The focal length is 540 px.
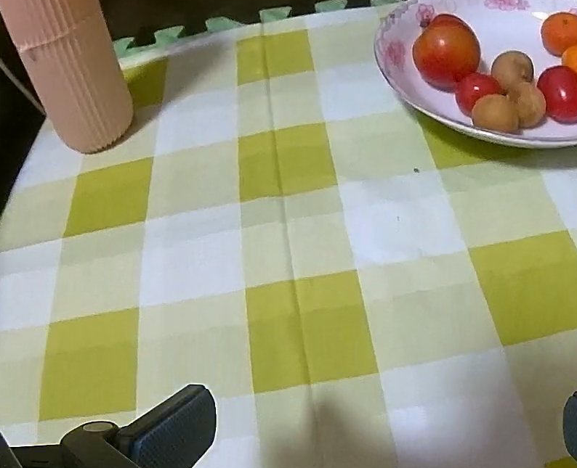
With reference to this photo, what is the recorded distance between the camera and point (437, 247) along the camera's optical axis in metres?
0.26

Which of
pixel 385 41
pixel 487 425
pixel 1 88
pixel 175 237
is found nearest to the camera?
pixel 487 425

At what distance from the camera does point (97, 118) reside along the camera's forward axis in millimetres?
334

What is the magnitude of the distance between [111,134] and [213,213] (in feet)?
0.35

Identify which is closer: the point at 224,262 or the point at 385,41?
the point at 224,262

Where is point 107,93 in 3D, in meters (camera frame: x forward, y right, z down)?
(0.331, -0.119, -0.091)

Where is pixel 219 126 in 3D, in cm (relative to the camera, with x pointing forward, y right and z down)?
(34.9, -4.6, -7.0)

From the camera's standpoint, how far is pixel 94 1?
0.965 feet

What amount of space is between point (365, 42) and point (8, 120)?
29.3 centimetres

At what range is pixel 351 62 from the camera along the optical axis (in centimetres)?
36.9

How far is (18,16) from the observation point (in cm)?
26.6

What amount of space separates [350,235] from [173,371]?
0.11 metres

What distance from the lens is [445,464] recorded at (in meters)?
0.20

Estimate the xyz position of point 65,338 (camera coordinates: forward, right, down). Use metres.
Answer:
(0.264, -0.118, 0.052)

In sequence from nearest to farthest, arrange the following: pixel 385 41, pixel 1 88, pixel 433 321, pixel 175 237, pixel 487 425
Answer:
pixel 487 425 → pixel 433 321 → pixel 175 237 → pixel 385 41 → pixel 1 88

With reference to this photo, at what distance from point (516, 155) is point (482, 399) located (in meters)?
0.15

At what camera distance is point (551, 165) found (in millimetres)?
281

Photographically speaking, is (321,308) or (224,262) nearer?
(321,308)

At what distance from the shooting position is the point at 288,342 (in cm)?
24.4

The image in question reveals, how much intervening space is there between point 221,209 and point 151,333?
0.267ft

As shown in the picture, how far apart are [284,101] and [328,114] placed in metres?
0.04

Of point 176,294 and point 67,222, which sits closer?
point 176,294

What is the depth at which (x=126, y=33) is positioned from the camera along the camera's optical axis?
0.45 m
